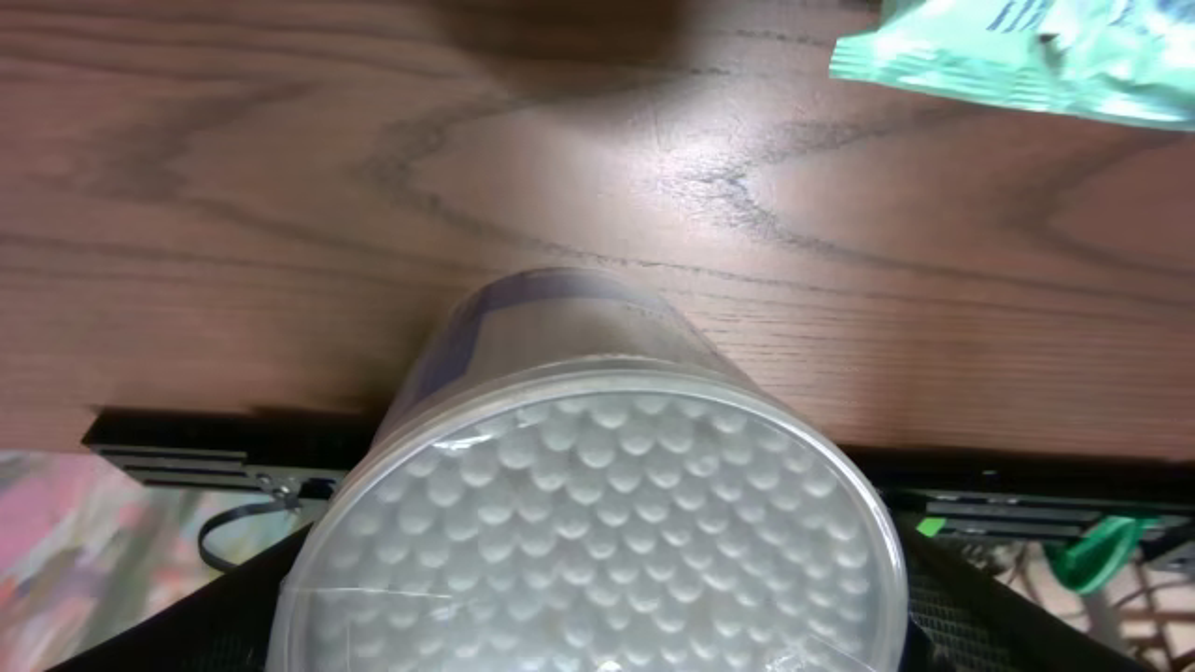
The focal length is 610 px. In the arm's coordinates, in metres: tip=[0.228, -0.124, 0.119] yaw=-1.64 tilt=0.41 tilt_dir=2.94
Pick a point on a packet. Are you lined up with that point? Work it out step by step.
Packet: at (1068, 56)
Spot straight below the gripper: (626, 119)
Gap right in the picture ≈ 0.098 m
Gap up in the picture ≈ 0.033 m
Picture right, in the arm's axes = (cos(yaw), sin(yaw)) = (cos(-1.64), sin(-1.64)) = (-0.069, -0.998)
Picture up, in the arm's axes = (-sin(yaw), cos(yaw)) = (0.998, -0.069)
Move = gap right · picture right + gap up · picture up = 0.098 · (-0.069, -0.998) + 0.033 · (0.998, -0.069) = (0.026, -0.100) m
Target = tip + move = (0.228, -0.124) + (0.026, -0.100) = (0.254, -0.224) m
Length of the move = √(0.026² + (-0.100)²) = 0.103 m
Lined up (within 0.02 m)? 0.103 ≥ 0.02, so no
